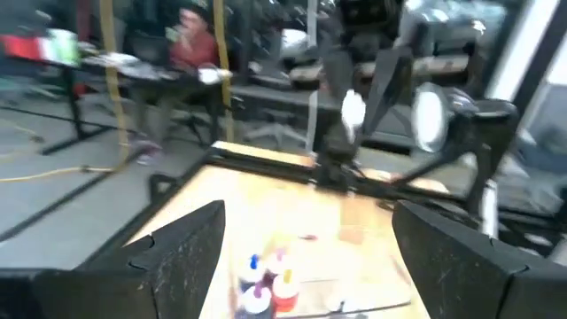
The scene depth at the spot at 102,163 is 241.6 centimeters.
In terms of distance to the camera, between the spot at 399,217 and the spot at 479,255 the larger belongs to the spot at 399,217.
The picture puts the spot at 414,233 at a depth of 9.2 centimeters.
The distance between the lens and the spot at 172,151 is 284.5 centimeters.
